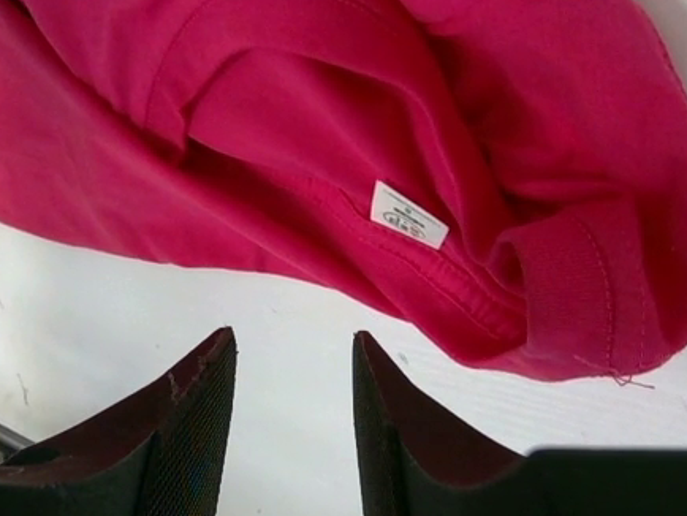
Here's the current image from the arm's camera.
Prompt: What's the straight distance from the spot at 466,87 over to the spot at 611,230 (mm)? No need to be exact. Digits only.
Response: 56

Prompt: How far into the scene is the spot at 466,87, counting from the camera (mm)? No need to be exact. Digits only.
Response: 174

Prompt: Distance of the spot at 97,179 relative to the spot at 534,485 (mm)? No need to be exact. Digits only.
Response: 288

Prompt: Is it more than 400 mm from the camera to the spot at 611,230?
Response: No

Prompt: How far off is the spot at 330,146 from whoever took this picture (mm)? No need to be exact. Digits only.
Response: 197

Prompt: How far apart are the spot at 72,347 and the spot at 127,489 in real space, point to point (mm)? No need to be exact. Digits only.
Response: 413

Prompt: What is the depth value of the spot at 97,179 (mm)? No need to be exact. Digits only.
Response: 290

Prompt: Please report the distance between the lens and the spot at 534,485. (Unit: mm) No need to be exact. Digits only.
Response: 38

